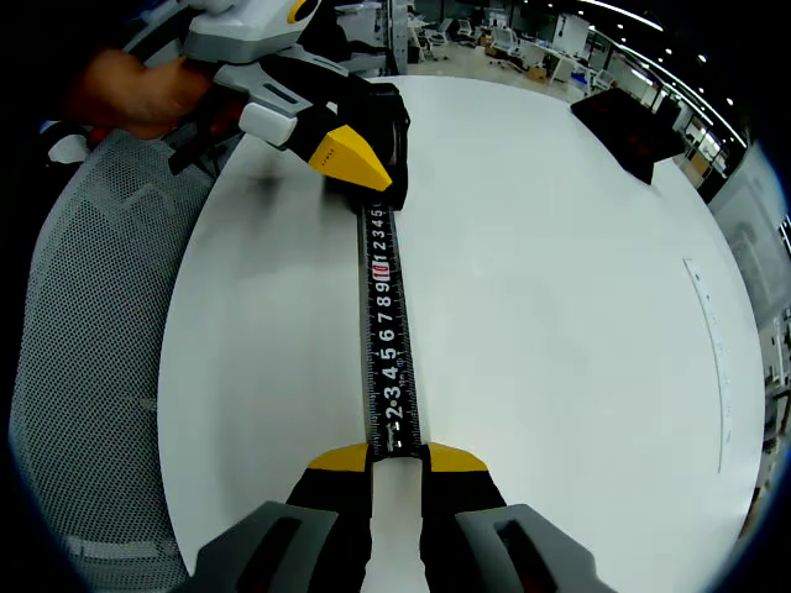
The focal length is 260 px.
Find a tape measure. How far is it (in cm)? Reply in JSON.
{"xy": [388, 367], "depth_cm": 12.3}
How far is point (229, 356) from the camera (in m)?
0.146
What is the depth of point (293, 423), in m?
0.131
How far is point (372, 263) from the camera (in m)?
0.151
